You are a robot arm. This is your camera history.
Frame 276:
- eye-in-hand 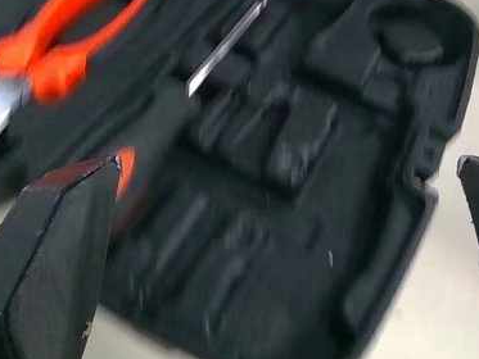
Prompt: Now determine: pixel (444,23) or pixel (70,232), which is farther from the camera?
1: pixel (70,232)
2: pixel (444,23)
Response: 2: pixel (444,23)

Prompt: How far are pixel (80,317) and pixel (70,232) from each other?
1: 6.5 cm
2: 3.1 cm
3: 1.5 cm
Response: 3: 1.5 cm

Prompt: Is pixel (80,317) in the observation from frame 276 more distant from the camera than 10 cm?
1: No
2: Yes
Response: 1: No

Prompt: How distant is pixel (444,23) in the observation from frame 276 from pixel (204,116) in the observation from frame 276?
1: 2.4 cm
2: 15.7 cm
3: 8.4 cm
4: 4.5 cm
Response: 2: 15.7 cm

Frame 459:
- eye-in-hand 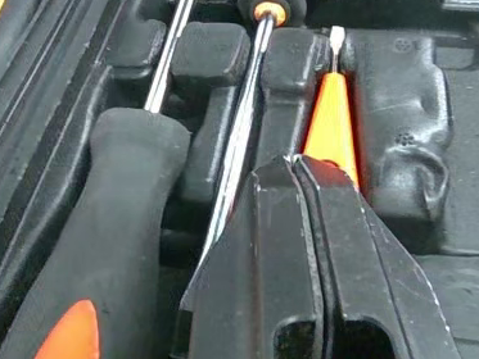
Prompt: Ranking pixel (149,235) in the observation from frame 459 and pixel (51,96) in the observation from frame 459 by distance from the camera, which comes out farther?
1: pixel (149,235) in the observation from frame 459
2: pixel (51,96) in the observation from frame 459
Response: 2: pixel (51,96) in the observation from frame 459

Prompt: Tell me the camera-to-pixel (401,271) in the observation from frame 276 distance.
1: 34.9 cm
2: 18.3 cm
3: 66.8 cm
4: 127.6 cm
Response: 2: 18.3 cm

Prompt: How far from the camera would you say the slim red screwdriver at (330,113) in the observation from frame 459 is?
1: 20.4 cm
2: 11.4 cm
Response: 2: 11.4 cm

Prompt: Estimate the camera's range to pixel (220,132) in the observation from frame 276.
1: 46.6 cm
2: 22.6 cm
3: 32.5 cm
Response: 2: 22.6 cm

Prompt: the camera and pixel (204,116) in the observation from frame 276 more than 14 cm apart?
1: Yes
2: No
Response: 1: Yes

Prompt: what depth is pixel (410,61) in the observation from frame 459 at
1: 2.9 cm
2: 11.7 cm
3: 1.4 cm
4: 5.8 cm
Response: 2: 11.7 cm

